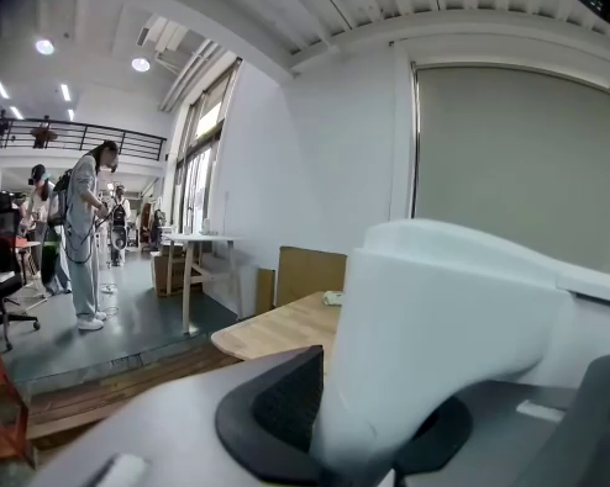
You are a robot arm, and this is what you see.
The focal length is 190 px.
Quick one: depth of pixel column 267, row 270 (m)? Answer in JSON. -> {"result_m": 1.72}
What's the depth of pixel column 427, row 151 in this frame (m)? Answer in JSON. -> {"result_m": 1.05}
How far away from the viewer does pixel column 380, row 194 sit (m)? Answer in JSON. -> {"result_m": 1.10}
